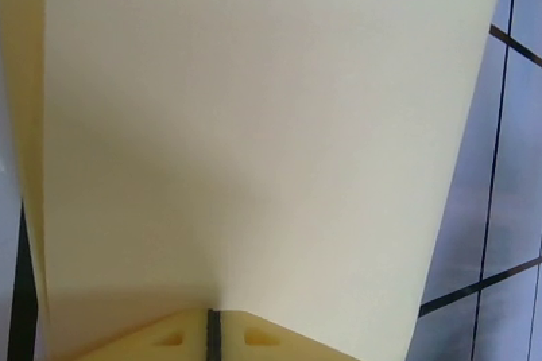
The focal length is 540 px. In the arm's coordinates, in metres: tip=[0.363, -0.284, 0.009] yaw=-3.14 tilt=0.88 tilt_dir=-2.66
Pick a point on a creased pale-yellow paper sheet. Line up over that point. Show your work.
Creased pale-yellow paper sheet: at (264, 38)
Going straight down, the gripper lands at: (196, 328)
Error right in the image ≈ 0.011 m
Error up in the image ≈ 0.052 m
Image right, in the arm's axes = (cos(yaw), sin(yaw)) = (cos(-3.14), sin(-3.14)) = (-1.000, -0.002)
Image up, in the arm's axes = (-sin(yaw), cos(yaw)) = (0.002, -1.000)
Move = error right × image right + error up × image up = 0.011 × (-1.000, -0.002) + 0.052 × (0.002, -1.000) = (-0.011, -0.052) m
Goal = tip + move = (0.363, -0.284) + (-0.011, -0.052) = (0.352, -0.336) m
Length of the move = √((-0.011)² + (-0.052)²) = 0.053 m
Already lined up (within 0.02 m)? 0.053 ≥ 0.02, so no
